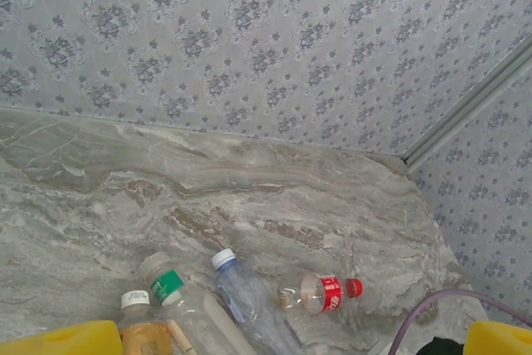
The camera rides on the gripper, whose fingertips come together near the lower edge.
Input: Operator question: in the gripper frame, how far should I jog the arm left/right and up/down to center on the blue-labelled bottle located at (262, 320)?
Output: Go 0.041 meters left and 0.282 meters down.
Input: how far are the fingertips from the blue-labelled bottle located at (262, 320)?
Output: 0.419 meters from the fingertips.
